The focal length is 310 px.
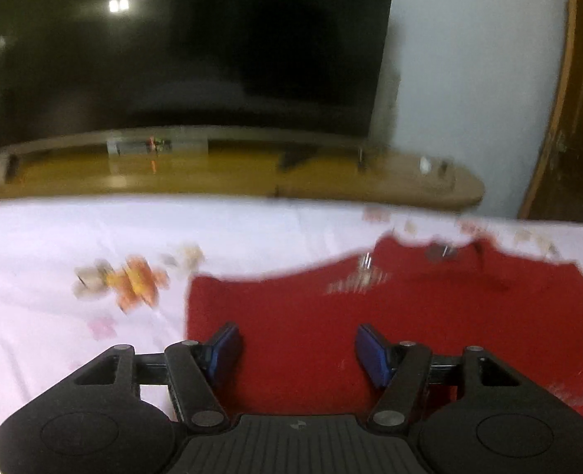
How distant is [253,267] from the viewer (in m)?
0.23

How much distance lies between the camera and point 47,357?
129mm

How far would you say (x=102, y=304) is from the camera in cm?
17.4

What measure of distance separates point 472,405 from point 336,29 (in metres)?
0.75

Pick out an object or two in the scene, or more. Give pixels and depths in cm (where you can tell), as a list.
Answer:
- dark red garment [422,324]
- white floral bedsheet [71,250]: 21.2 cm

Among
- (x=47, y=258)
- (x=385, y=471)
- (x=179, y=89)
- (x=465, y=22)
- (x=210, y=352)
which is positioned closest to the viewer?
(x=385, y=471)

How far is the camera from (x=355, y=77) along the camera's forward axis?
66.9 cm

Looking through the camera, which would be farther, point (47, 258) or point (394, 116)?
point (394, 116)

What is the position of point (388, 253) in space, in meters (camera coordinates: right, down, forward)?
(0.083, 0.014, 0.259)

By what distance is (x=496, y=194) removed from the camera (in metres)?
1.21

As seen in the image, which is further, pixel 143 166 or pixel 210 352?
pixel 143 166

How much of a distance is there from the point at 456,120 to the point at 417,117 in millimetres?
179

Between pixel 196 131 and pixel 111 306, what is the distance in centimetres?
60.5

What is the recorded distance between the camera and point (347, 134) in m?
0.75

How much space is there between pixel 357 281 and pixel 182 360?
0.16 metres

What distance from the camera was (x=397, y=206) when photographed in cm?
65.7

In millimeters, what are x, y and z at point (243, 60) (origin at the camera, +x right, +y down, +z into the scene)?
(-111, -400, 617)

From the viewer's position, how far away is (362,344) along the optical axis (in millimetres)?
131
